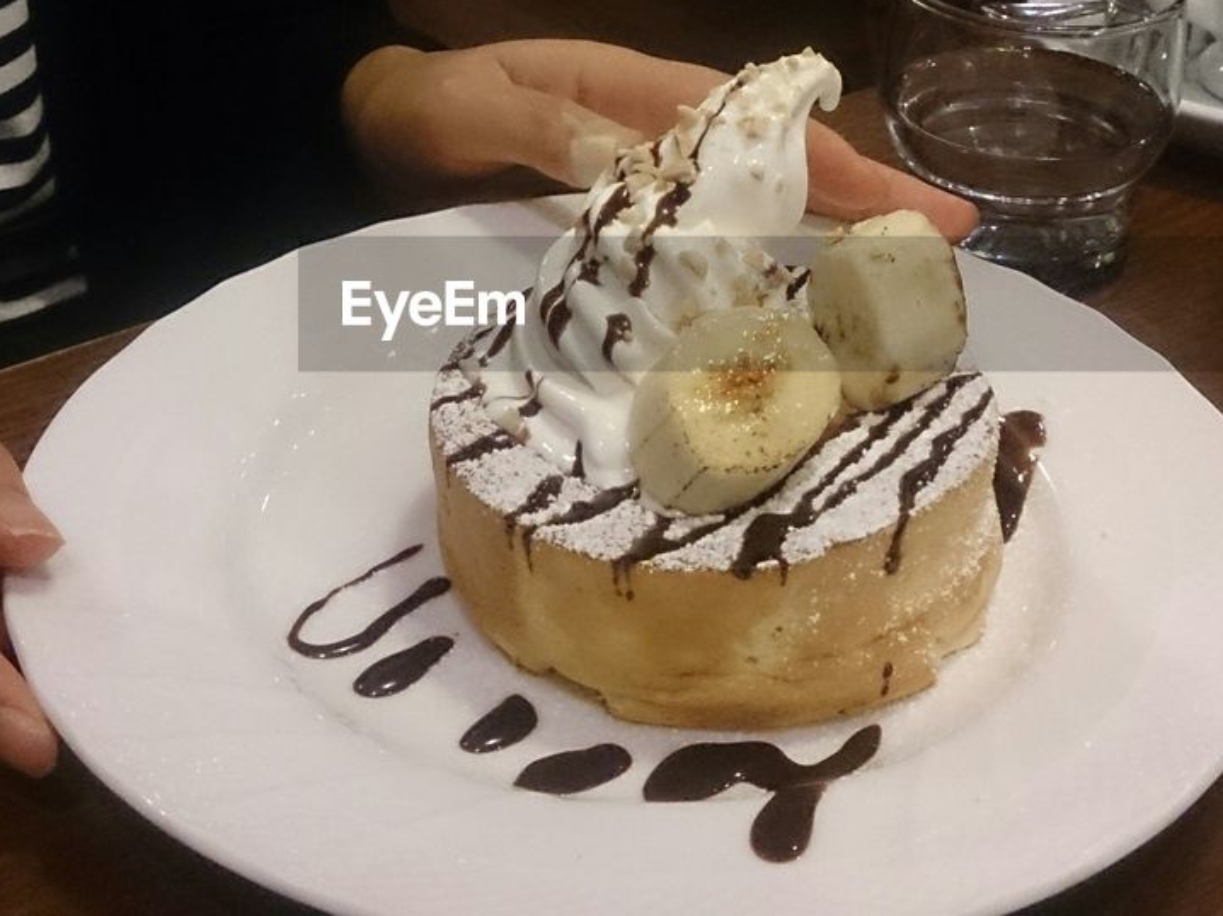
Query: Does the dessert on plate at pixel column 731, row 440 stretch wider than 200 millimeters? Answer yes or no.
Result: no
Query: Need the whipped cream swirl at pixel column 656, row 264's length.
Result: The longest visible dimension of the whipped cream swirl at pixel column 656, row 264 is 107 millimeters.
Query: Before I pick it up, is the whipped cream swirl at pixel column 656, row 264 wider than 35 millimeters? Answer yes or no.
Result: yes
Query: Which is the far one, the drinking glass of water at pixel column 1036, row 91 or the dessert on plate at pixel column 731, row 440?
Result: From the camera's viewpoint, the farther of the drinking glass of water at pixel column 1036, row 91 and the dessert on plate at pixel column 731, row 440 is the drinking glass of water.
